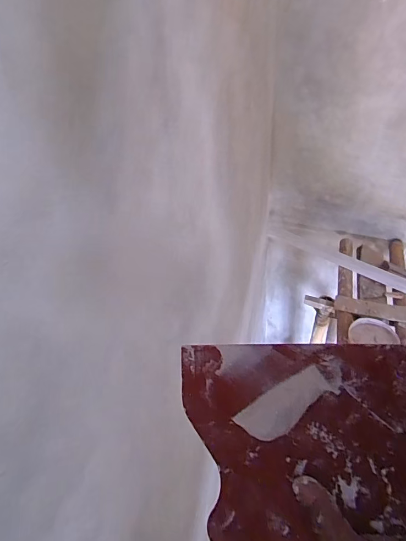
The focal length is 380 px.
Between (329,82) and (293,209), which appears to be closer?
(329,82)

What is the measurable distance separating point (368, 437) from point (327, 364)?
0.211 ft

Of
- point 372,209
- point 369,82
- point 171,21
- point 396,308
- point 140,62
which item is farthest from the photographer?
point 372,209

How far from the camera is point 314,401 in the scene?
31.2 centimetres

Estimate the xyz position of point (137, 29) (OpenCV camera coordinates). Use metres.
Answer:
(-0.065, -0.237, 0.368)

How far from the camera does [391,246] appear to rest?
6.248 ft

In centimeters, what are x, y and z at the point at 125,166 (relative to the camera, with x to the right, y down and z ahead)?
(-7.4, -10.0, 36.2)

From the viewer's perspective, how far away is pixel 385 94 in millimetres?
1407

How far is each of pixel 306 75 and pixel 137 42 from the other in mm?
1262

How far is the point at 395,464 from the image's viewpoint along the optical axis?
0.974ft

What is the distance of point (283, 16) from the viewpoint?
1288mm

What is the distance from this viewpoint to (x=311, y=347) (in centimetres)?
33.9

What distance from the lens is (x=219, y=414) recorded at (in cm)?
30.2

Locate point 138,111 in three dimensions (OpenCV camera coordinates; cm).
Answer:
(-6.6, -16.2, 38.3)

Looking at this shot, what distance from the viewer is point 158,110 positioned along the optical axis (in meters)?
0.441

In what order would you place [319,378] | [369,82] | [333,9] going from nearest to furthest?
[319,378], [333,9], [369,82]

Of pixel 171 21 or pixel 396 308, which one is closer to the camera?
pixel 171 21

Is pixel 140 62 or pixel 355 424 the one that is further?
pixel 140 62

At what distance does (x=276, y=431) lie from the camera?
0.981ft

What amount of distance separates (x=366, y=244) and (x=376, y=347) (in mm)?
1673

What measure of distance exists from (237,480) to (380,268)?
1702 millimetres

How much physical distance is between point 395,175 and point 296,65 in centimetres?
66.9

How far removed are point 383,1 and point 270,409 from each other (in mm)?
1430
